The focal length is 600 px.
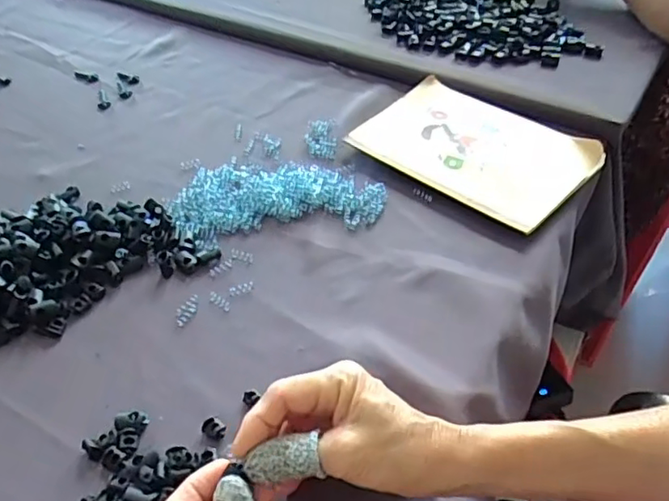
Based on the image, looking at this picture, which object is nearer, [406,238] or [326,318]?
[326,318]

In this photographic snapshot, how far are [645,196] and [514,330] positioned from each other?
0.488 metres

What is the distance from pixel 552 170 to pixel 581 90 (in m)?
0.124

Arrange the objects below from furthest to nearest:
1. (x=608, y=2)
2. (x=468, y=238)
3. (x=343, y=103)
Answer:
(x=608, y=2)
(x=343, y=103)
(x=468, y=238)

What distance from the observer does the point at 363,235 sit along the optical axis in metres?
0.526

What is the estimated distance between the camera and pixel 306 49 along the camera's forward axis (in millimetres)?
758

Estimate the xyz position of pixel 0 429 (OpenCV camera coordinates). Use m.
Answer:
(-0.229, 0.123, 0.411)

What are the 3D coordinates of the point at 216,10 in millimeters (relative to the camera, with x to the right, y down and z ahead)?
(-164, -333, 833)

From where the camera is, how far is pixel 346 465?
31.2 cm

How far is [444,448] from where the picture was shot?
31.8 cm

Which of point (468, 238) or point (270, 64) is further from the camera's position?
point (270, 64)

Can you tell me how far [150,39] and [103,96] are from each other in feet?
0.469

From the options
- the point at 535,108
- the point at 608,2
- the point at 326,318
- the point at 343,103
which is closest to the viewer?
the point at 326,318

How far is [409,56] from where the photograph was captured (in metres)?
0.710

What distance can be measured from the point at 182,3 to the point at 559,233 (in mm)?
649

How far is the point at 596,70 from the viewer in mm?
660

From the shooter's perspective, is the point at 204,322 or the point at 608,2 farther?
the point at 608,2

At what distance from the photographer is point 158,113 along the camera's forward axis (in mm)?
701

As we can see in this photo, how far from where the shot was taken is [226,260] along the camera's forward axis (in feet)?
1.673

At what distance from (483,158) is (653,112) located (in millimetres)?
378

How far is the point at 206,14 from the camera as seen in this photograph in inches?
32.96

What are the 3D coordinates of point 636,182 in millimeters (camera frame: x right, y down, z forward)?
(412, -93, 820)

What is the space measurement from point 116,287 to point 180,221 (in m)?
0.084
